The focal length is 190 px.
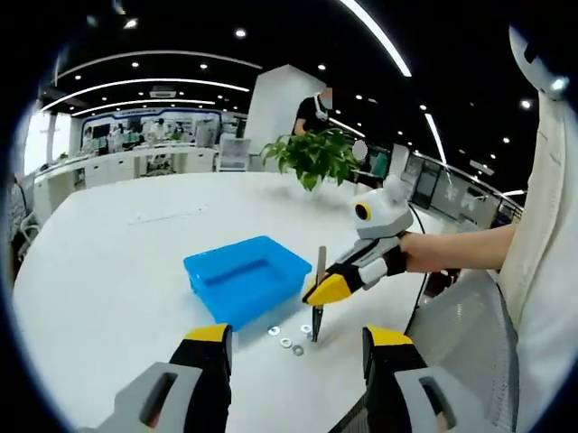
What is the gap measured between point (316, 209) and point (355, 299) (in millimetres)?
472

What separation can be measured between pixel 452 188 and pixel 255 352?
5.665 meters

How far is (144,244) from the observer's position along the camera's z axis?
1.019ft

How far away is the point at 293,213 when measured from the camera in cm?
65.6

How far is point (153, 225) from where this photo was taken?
384 millimetres

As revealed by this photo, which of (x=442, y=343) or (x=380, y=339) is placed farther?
(x=442, y=343)

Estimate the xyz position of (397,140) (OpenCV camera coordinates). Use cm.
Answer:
(272.1, -265.0, 431.8)

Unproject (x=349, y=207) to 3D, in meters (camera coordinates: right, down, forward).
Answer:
(0.243, -0.141, 0.916)

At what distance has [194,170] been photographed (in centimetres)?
225.7

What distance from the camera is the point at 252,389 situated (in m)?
0.152

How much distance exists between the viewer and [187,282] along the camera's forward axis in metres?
0.268

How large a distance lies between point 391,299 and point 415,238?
0.178 metres

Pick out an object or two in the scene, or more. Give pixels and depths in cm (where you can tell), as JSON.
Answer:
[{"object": "blue plastic container", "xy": [248, 275], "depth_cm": 32.0}, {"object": "white desk", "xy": [108, 289]}]

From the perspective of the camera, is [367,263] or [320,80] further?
[320,80]

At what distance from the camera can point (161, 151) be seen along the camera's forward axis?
2009 millimetres

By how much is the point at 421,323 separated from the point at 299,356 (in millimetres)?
241

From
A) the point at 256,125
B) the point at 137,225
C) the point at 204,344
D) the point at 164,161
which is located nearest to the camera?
the point at 204,344

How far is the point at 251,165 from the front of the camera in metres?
2.818
